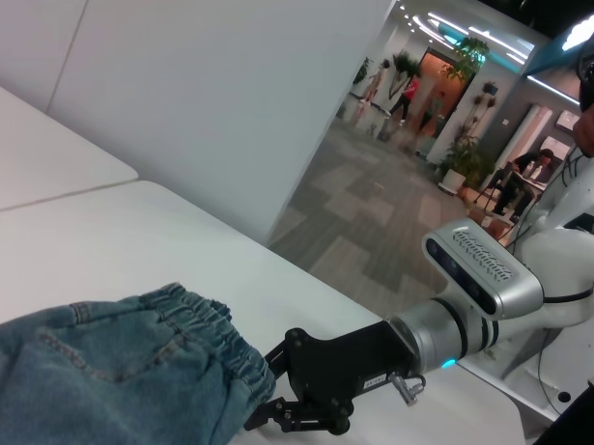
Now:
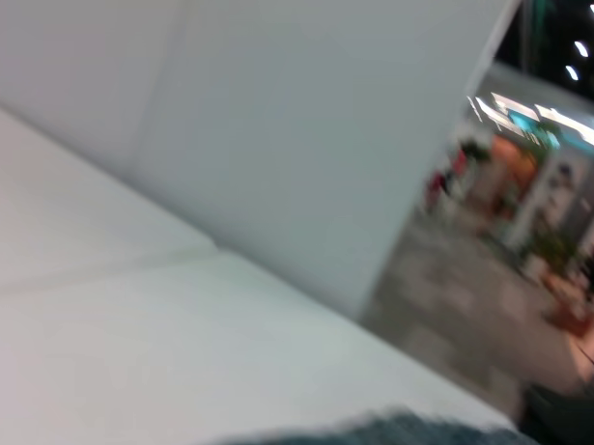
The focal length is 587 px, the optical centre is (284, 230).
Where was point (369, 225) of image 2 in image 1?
[277, 160]
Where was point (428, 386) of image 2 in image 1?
[318, 298]
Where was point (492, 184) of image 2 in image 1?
[419, 100]
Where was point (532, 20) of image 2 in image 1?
out of view
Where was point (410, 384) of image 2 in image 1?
[303, 297]
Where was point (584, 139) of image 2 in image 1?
[510, 57]
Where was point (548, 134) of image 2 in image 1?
[475, 51]
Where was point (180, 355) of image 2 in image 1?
[104, 278]
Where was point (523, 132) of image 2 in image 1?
[453, 49]
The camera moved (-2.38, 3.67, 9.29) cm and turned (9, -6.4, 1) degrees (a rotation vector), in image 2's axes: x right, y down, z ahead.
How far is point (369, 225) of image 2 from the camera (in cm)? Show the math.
In image 1: (277, 160)
Lens distortion: small
Without the rotation = (277, 160) rotated by (-9, 6.4, -1) degrees = (342, 252)
Parallax in x = 342 - 369 = -27 px
Pixels from centre = 342 - 284 = 58 px
Depth = (focal length · move right - pixels from centre · move ahead) / parallax = (587 · (-2.38) - 58 · 9.29) / (-27) = (-1397.06 - 538.82) / (-27) = -1935.88 / (-27) = 71.7 cm
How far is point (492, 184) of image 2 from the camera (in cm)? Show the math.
In image 1: (419, 100)
Lens distortion: small
Without the rotation = (419, 100) rotated by (-9, 6.4, -1) degrees = (485, 189)
Parallax in x = 485 - 492 = -7 px, too small to triangulate
Depth by eye ≈ 546.3 cm
